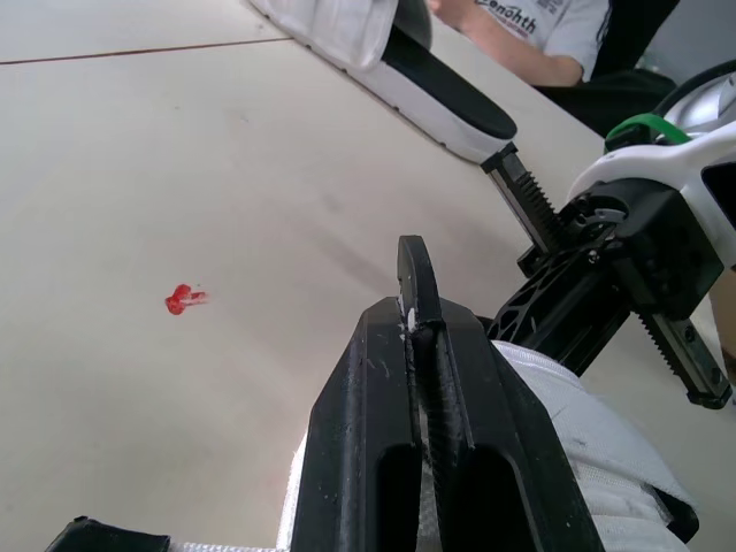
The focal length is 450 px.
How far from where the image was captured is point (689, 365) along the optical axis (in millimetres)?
156

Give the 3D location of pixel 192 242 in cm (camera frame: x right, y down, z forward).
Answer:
(-7.1, -1.3, 18.1)

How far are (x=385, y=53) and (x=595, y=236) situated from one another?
238 millimetres

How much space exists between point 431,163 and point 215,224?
17.3cm

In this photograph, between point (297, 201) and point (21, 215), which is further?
point (297, 201)

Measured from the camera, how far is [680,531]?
0.100 m

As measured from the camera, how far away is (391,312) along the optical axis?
83 mm

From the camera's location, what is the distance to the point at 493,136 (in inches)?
13.09

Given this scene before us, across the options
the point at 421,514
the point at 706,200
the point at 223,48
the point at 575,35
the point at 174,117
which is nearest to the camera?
the point at 421,514

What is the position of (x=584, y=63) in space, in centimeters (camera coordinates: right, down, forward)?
(44.5, -43.7, 92.5)

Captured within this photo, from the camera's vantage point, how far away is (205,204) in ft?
0.647

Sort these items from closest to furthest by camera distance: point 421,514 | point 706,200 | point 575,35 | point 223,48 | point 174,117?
point 421,514, point 706,200, point 174,117, point 223,48, point 575,35

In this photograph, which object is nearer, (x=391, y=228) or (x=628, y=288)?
(x=628, y=288)

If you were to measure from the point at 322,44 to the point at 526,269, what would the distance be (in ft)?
0.794

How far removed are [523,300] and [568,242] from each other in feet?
0.127

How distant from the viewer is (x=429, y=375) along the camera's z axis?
7.4 centimetres

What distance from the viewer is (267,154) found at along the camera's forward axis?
0.238m

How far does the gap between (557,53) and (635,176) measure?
902 millimetres

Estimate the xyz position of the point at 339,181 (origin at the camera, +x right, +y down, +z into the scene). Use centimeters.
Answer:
(-1.6, -5.2, 24.9)

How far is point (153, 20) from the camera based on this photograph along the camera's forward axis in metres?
0.271

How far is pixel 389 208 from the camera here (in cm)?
25.2

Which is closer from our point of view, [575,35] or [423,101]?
[423,101]

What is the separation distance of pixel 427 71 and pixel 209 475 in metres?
0.321
